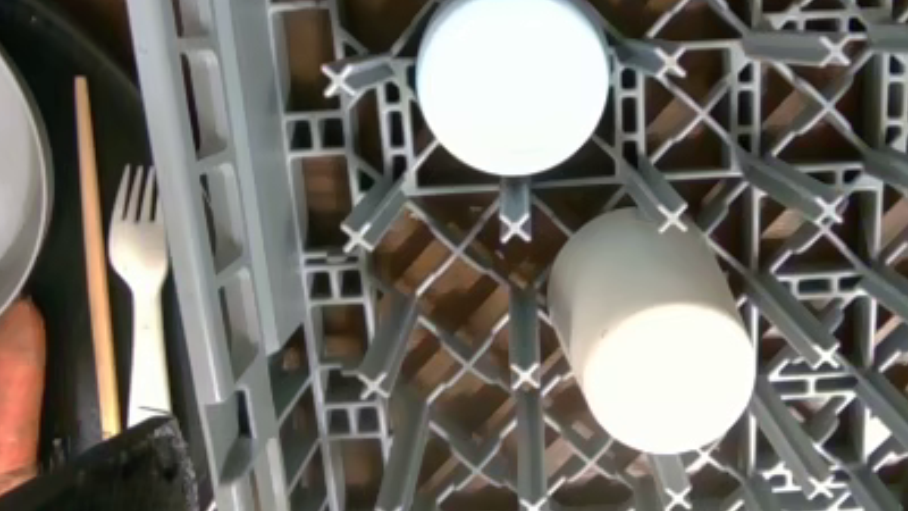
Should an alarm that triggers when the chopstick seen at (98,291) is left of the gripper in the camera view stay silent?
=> No.
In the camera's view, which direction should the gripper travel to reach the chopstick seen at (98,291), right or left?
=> Left.
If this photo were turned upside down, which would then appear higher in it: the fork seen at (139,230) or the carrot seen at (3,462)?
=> The carrot.
